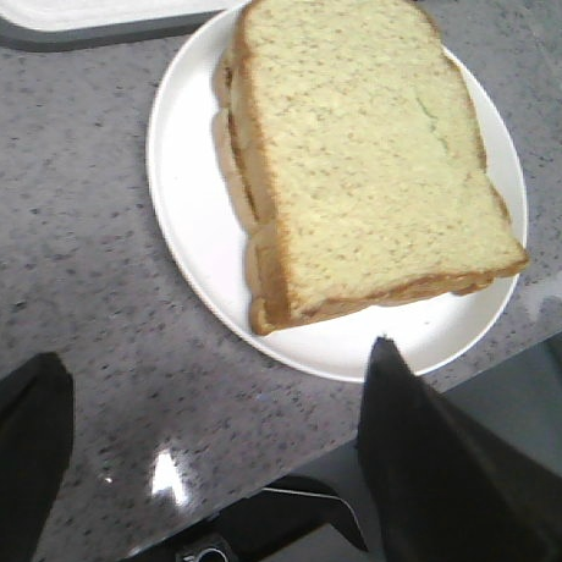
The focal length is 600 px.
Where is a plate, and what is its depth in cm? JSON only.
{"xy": [436, 329], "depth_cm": 27.1}
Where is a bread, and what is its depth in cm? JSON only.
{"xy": [367, 200], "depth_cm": 23.8}
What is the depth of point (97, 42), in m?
0.265
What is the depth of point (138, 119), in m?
0.263
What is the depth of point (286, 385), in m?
0.250
